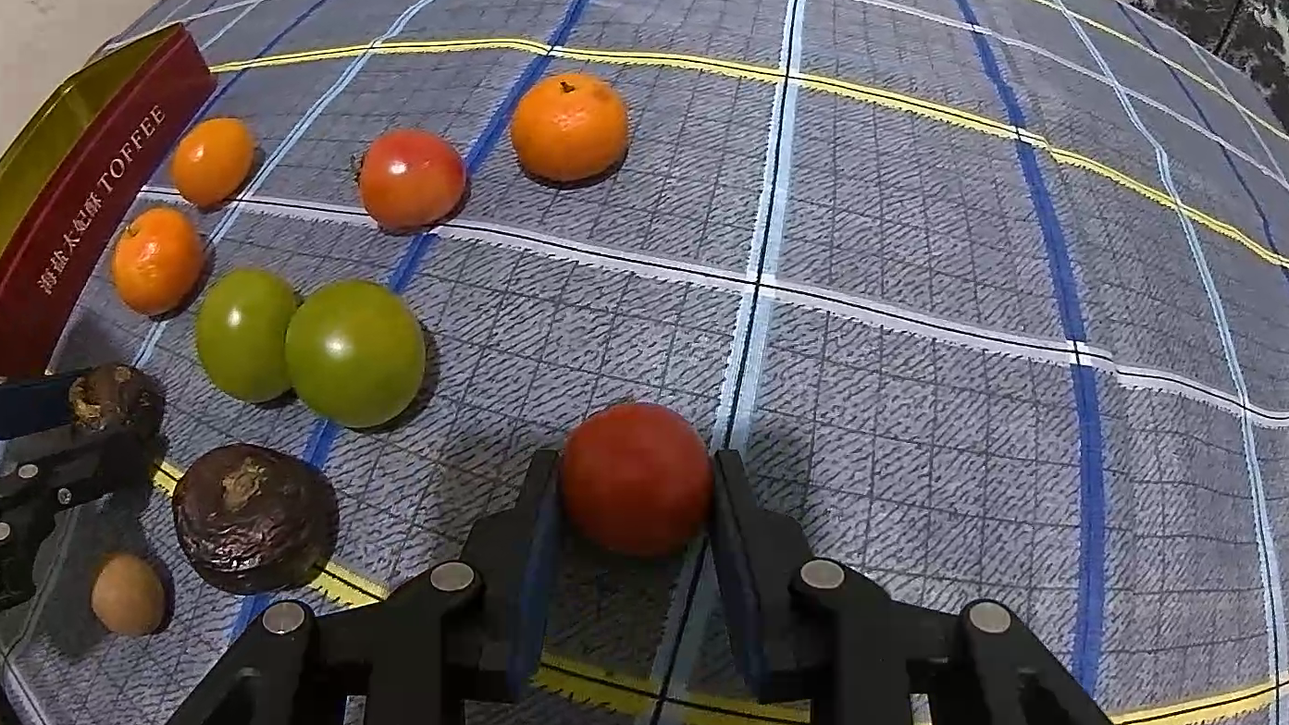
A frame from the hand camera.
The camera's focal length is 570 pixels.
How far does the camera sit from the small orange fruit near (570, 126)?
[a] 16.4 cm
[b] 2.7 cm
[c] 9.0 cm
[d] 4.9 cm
a
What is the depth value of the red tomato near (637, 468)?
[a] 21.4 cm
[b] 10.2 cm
b
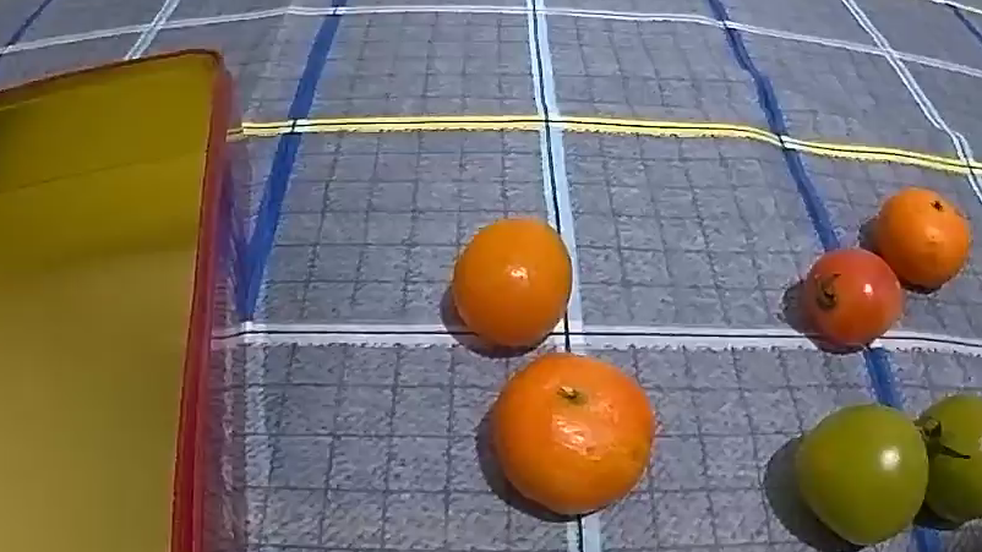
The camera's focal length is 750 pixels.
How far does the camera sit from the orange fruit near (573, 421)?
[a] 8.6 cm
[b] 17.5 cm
b
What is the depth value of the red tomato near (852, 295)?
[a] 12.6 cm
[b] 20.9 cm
b
